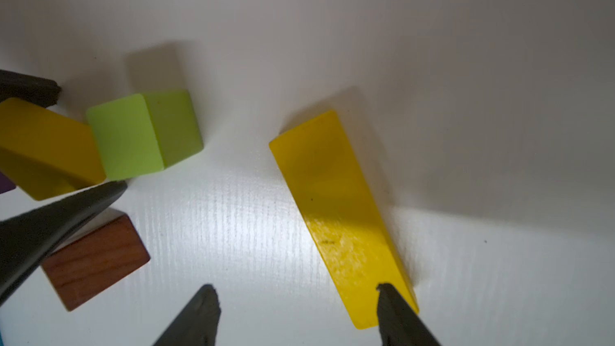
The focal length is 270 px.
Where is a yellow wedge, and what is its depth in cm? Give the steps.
Location: (340, 210)
Edges: (313, 239), (379, 209)
Apparent size = sqrt((379 - 313)**2 + (239 - 209)**2) = 72 px
True size ~ 3.0 cm
Distance = focal length * true size / apparent size = 270 * 3.0 / 72 = 11.2 cm
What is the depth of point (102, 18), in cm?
13.3
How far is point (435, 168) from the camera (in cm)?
12.1
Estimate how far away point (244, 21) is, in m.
0.121
